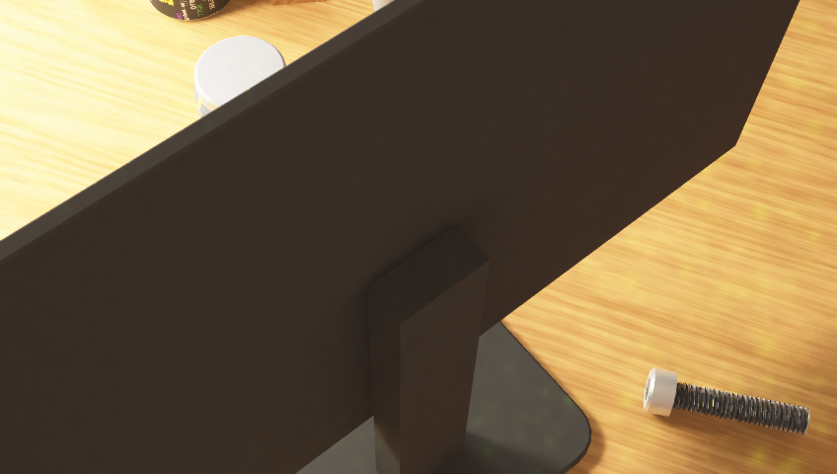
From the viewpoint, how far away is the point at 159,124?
947mm

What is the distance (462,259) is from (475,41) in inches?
5.45

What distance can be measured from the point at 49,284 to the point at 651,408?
0.517 m

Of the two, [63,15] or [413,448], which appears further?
[63,15]

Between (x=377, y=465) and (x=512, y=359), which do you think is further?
(x=512, y=359)

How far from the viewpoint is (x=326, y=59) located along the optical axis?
1.339 ft

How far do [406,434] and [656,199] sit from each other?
0.765ft

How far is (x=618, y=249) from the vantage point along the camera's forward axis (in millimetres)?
899

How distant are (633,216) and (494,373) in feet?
0.493

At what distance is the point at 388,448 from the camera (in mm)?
734

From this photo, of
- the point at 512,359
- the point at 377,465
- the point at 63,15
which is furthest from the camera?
the point at 63,15

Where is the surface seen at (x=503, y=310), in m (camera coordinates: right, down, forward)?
(0.053, 0.045, 0.741)

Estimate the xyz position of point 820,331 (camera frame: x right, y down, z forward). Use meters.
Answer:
(0.291, 0.068, 0.869)

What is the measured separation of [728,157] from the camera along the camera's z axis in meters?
0.941

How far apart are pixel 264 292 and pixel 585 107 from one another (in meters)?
0.192

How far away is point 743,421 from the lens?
0.819 metres

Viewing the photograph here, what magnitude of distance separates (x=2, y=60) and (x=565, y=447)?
0.547 m

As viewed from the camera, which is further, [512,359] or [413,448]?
[512,359]

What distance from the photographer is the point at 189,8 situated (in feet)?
3.217

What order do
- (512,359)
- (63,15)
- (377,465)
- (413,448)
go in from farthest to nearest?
1. (63,15)
2. (512,359)
3. (377,465)
4. (413,448)

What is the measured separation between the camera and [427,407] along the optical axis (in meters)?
0.685

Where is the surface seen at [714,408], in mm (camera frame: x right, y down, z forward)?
(201, 117, 818)

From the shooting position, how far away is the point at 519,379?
836 mm
